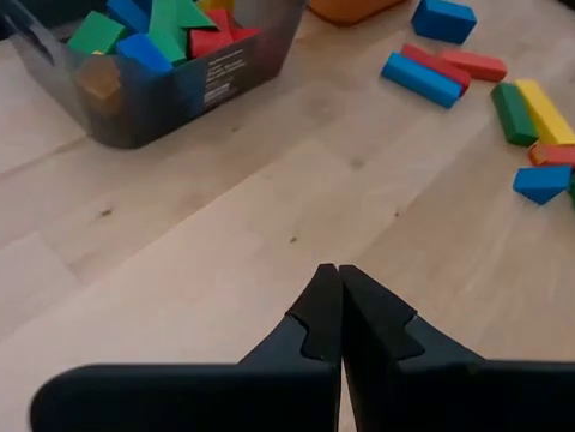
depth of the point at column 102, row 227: 23.7 centimetres
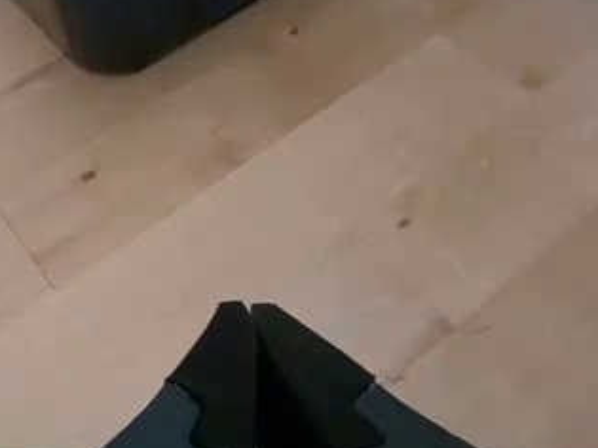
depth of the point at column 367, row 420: 6.6 centimetres
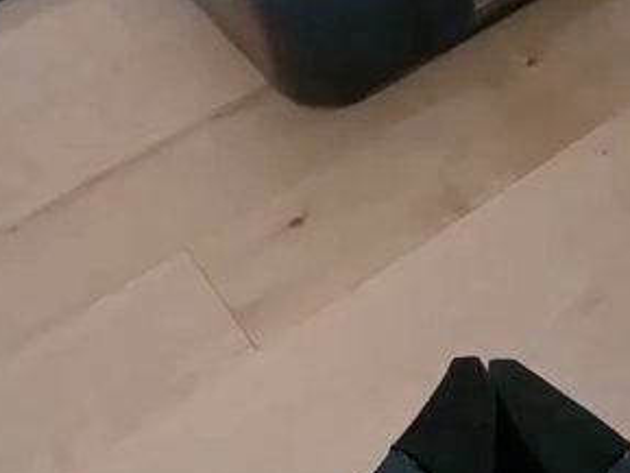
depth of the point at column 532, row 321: 21.2 centimetres
